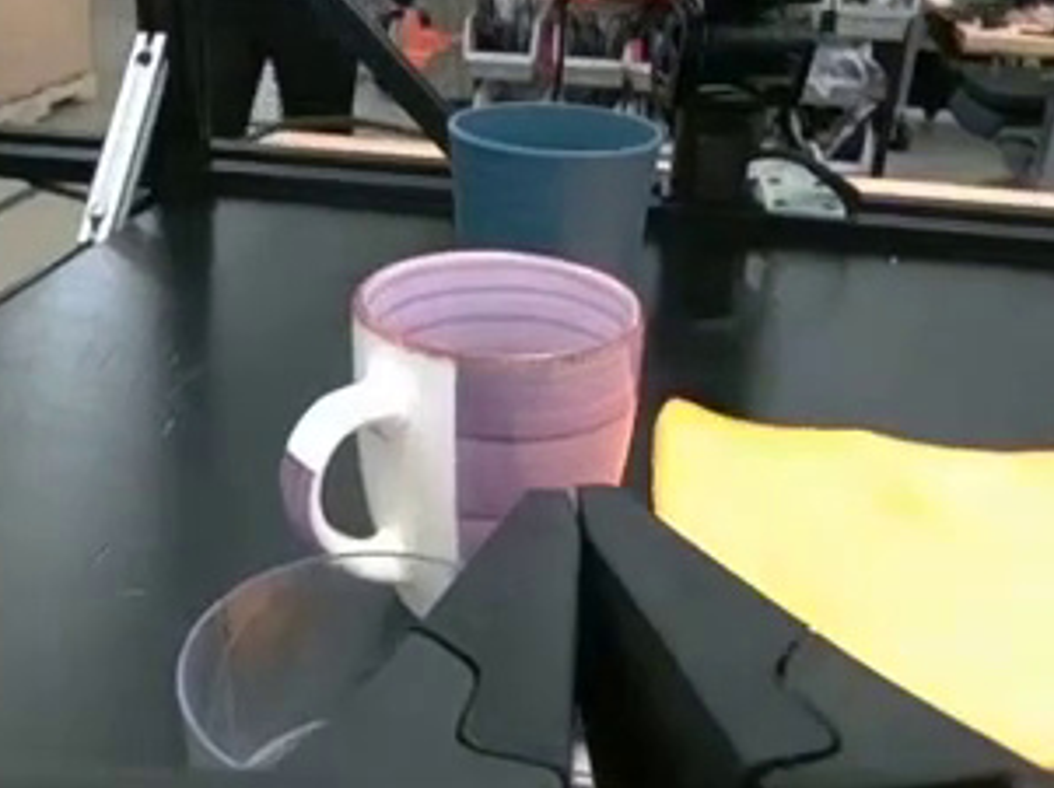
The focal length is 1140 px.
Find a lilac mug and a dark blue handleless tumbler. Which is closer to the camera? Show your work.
Lilac mug: pixel (488, 404), depth ≈ 30.5 cm
Dark blue handleless tumbler: pixel (548, 159), depth ≈ 42.7 cm
Depths: 30.5 < 42.7
Closer: lilac mug
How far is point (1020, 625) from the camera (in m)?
0.359
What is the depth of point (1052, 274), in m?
0.680
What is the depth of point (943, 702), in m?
0.326
